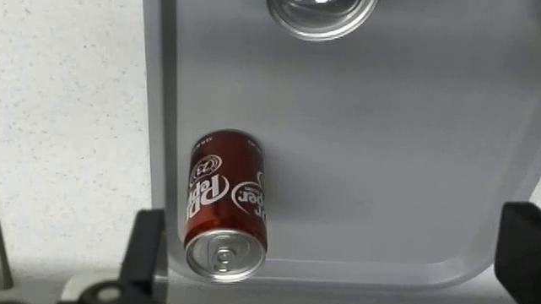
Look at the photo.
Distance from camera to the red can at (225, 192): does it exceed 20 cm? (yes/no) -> Yes
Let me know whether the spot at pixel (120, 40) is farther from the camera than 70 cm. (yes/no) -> No
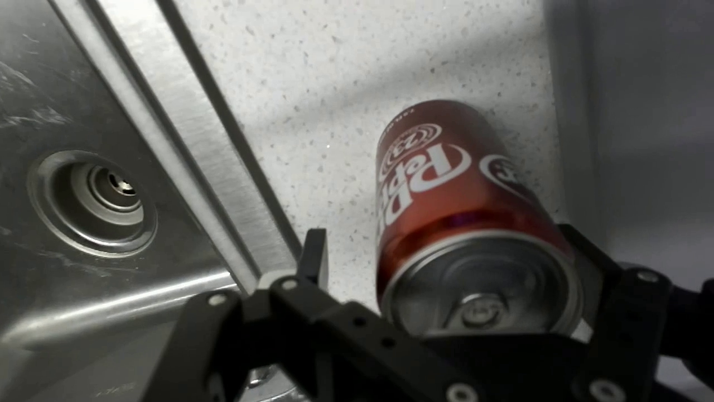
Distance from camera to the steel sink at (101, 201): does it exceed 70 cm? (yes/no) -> No
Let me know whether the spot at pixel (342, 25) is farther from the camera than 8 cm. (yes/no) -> Yes
